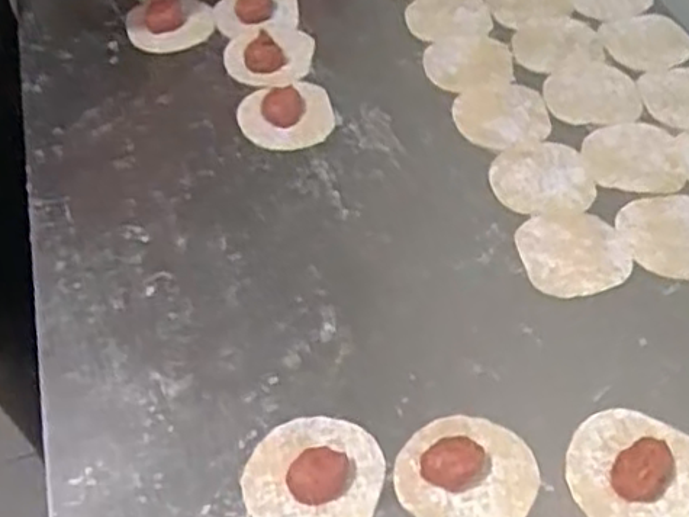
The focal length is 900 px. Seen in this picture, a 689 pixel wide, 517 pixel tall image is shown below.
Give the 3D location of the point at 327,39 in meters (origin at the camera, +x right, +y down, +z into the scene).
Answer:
(-0.017, -0.210, 0.864)

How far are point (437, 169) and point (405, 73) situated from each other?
10.8 centimetres

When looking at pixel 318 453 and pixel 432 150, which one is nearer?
pixel 318 453

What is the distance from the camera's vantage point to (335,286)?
0.670 m

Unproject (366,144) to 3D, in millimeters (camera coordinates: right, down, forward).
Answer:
(18, -95, 751)

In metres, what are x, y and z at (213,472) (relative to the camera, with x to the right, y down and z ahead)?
(-0.081, 0.133, 0.571)

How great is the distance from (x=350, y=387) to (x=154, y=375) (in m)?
0.134

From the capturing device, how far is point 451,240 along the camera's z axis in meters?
0.679

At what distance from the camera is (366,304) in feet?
2.157

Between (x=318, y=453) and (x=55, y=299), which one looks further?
(x=55, y=299)

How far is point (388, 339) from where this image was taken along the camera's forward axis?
2.075ft

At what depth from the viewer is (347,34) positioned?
0.854 meters

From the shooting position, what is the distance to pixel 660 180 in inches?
27.64

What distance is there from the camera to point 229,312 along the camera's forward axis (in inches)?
25.91

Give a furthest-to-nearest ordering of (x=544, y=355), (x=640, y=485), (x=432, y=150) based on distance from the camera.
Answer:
1. (x=432, y=150)
2. (x=544, y=355)
3. (x=640, y=485)

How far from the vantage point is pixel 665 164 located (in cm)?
71.2

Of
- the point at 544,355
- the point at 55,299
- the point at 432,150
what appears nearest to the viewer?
the point at 544,355

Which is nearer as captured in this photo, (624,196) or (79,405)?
(79,405)

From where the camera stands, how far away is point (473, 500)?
0.548 meters

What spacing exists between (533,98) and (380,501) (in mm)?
383

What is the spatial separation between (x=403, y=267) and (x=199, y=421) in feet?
0.615

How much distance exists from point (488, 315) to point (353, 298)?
9.9 centimetres

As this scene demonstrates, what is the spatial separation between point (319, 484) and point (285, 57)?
0.429 metres
